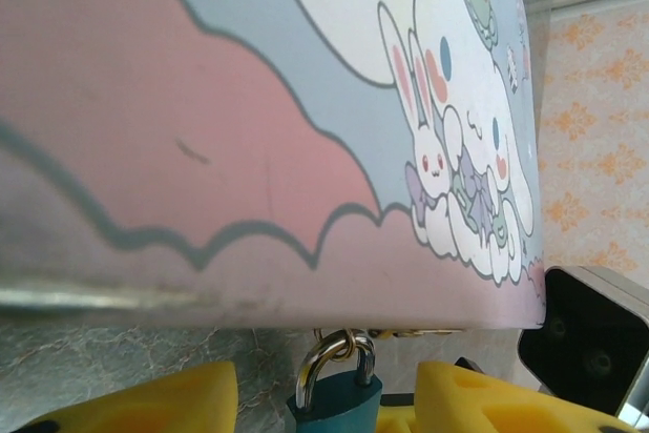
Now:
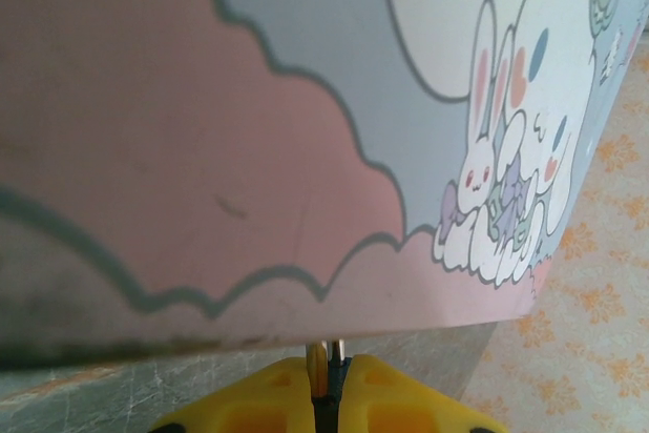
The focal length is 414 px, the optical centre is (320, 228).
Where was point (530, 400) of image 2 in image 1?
hidden
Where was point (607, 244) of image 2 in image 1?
[596, 205]
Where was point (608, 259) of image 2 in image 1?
[602, 219]
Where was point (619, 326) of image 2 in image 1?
[635, 279]
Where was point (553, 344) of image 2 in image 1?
hidden
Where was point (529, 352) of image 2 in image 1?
hidden
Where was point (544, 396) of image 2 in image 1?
hidden
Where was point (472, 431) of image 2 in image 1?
on the gripper
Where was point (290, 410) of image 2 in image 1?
on the gripper
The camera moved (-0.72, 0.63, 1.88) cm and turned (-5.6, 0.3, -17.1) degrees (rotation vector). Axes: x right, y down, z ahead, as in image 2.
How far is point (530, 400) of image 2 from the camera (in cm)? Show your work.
Same point in image 1: hidden, so can't triangulate
Estimated depth ≈ 58.7 cm
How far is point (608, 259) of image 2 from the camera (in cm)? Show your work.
Same point in image 1: (602, 219)
Lens distortion: small
With the camera's turn undone = (602, 219) rotated by (5.6, -0.3, 17.1) degrees = (594, 262)
Disparity in x = 594 - 608 = -14 px
Pixels from centre = 594 - 320 = 274 px
Depth = (focal length · move right - pixels from centre · move ahead) / disparity = (414 · (-0.72) - 274 · 1.88) / (-14) = (-298.08 - 515.12) / (-14) = -813.2 / (-14) = 58.1 cm
